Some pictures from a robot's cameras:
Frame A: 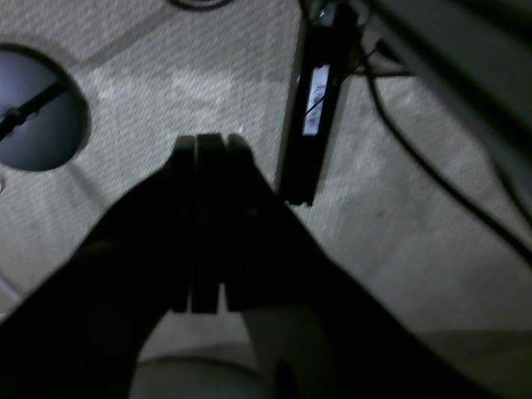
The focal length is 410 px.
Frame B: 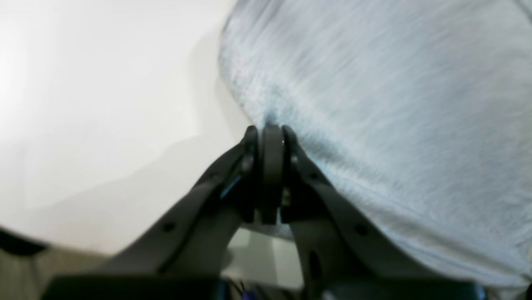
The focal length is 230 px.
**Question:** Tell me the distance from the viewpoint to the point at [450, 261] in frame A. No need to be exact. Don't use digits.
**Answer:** seventy-eight centimetres

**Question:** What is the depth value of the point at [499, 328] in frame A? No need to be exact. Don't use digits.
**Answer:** ninety centimetres

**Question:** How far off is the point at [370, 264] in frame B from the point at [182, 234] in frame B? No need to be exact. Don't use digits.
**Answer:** five centimetres

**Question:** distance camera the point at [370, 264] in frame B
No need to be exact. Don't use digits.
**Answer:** five centimetres

